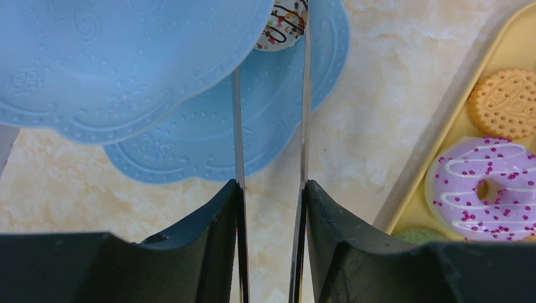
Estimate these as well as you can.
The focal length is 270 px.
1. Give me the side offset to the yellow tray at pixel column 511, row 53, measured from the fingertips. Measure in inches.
Right: 6.6 inches
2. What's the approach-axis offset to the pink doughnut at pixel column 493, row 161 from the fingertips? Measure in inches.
0.8 inches
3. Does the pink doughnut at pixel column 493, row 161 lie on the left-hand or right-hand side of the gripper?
Right
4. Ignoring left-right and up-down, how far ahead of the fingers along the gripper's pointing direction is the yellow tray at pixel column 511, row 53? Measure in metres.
0.094 metres
